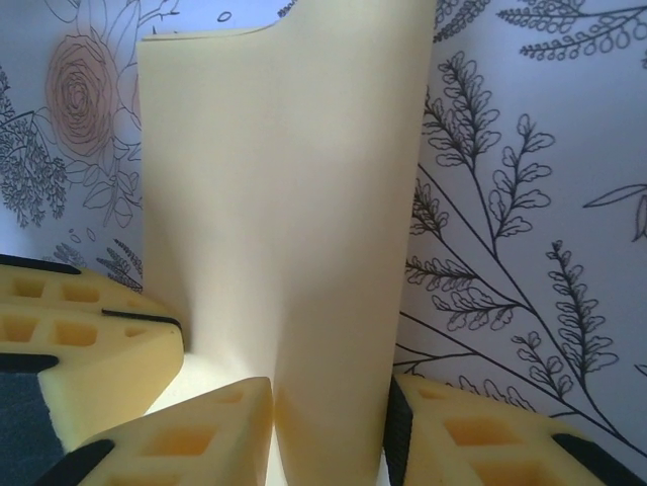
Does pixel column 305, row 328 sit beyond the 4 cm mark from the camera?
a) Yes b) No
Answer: a
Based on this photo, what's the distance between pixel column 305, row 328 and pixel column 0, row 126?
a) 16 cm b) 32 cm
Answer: a
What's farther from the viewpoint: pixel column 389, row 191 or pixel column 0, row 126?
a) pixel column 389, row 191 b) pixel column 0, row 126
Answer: b
